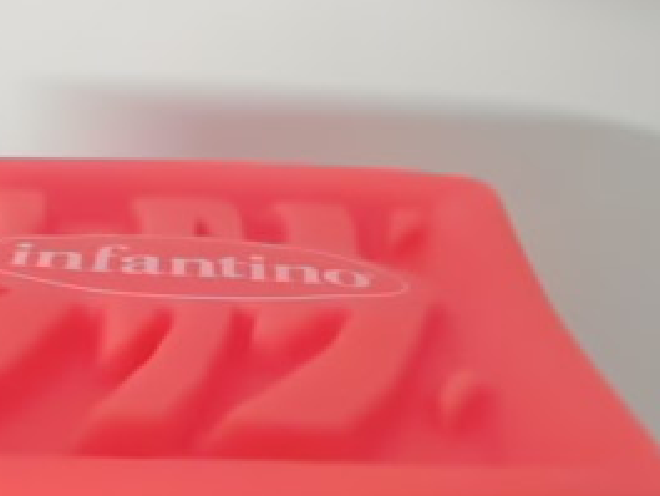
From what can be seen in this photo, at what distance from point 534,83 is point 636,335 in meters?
0.034

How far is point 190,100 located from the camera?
141mm

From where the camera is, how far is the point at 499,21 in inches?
5.58

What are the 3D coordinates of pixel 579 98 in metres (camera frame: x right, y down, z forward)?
(0.028, -0.017, 0.146)

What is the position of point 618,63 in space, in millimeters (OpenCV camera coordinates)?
(32, -21, 145)

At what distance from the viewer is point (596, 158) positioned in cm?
14.8

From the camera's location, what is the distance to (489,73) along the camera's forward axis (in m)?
0.144

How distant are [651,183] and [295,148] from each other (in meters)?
0.041

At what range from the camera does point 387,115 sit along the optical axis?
0.473ft

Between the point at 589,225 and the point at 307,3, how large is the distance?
0.042 meters

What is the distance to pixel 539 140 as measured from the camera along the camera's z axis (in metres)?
0.147

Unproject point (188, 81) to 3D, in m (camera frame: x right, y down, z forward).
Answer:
(-0.016, -0.019, 0.140)

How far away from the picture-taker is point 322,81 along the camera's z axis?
0.142 metres

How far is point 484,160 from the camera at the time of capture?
0.147 meters

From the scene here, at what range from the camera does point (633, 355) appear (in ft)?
0.514
